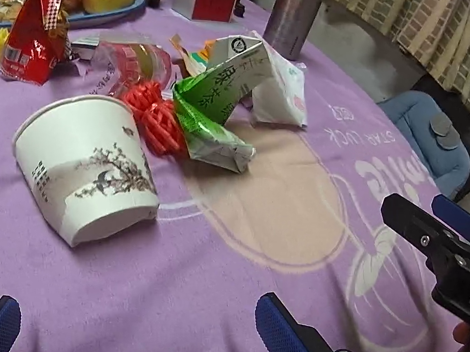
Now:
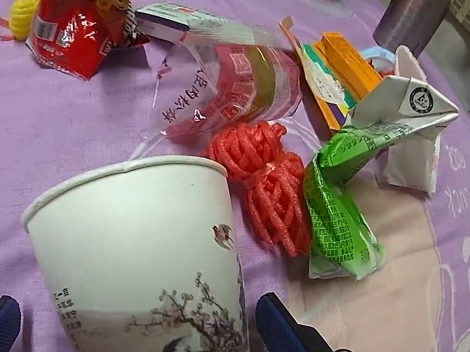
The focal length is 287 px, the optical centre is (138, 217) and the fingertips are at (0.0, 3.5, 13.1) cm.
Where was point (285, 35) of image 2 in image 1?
[174, 46]
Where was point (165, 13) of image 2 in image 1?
[90, 42]
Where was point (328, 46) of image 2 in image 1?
[208, 49]
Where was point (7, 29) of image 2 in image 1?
out of view
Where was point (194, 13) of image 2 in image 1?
[109, 39]
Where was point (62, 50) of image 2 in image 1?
[23, 67]
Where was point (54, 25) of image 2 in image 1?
[18, 50]
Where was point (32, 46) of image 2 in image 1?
[2, 67]
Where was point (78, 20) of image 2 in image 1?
[35, 47]
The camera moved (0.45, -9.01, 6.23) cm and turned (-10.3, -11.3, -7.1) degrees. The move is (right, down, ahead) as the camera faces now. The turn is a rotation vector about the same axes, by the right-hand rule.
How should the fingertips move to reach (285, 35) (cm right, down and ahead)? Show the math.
In image 1: (174, 46)
Lens distortion: too large to triangulate
Depth ≈ 16.4 cm
Right of the camera ≈ 11.2 cm
Down from the camera ≈ -13.8 cm
Offset = (right, down, depth) - fingertips = (11.2, -13.8, 16.4) - (0.0, 3.5, 13.1) = (11.2, -17.3, 3.3) cm
Between the fingers? no
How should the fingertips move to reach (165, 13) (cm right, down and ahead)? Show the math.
In image 1: (90, 42)
Lens distortion: too large to triangulate
Depth ≈ 17.0 cm
Right of the camera ≈ 2.0 cm
Down from the camera ≈ -14.9 cm
Offset = (right, down, depth) - fingertips = (2.0, -14.9, 17.0) - (0.0, 3.5, 13.1) = (2.0, -18.4, 3.9) cm
Between the fingers? no
